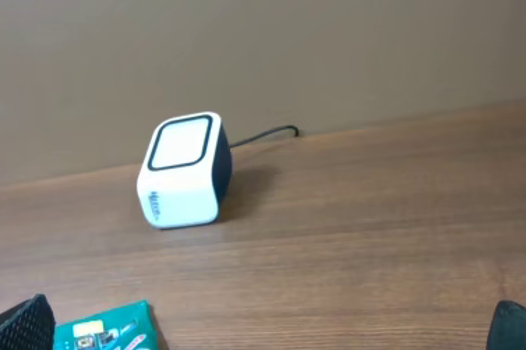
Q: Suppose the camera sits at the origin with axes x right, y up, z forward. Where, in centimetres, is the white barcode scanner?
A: -9.1, -1.2, 49.1
